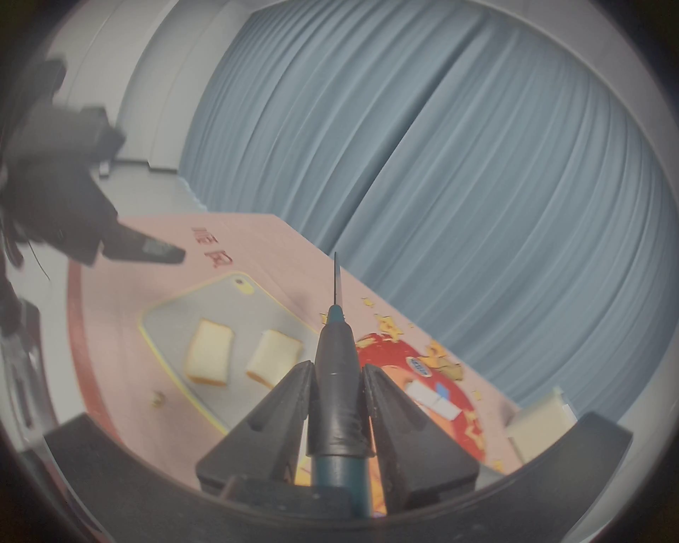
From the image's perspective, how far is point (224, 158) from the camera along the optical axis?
1452mm

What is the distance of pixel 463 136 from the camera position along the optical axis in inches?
26.65

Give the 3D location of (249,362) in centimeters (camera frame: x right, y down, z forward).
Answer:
(-10.5, 10.8, 19.0)

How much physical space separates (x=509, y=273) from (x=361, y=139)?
104.5 centimetres

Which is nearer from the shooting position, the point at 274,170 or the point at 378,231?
the point at 378,231

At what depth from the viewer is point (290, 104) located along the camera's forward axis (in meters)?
1.02

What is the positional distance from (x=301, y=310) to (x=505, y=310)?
40.53 inches

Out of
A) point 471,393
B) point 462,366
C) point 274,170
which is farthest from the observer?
point 274,170

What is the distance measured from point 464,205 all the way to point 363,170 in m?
0.54

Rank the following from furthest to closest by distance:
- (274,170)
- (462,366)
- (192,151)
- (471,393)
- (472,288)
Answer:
(192,151) > (274,170) > (472,288) > (462,366) > (471,393)

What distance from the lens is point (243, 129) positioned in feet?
4.13

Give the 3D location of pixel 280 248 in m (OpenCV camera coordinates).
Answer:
(-0.151, -0.058, 0.461)

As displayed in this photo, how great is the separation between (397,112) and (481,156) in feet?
1.59

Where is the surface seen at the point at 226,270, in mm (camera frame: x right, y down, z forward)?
(-202, 0, 300)

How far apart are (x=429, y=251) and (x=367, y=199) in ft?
1.35

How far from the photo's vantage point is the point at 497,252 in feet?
2.37

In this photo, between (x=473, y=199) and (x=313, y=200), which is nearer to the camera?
(x=473, y=199)

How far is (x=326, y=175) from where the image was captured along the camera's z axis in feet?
3.38

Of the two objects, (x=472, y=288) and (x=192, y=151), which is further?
(x=192, y=151)

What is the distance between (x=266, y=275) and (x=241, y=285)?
0.215 ft

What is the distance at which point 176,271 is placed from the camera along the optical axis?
0.24 metres

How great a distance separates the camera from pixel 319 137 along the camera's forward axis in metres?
1.00

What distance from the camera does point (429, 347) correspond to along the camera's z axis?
429 mm
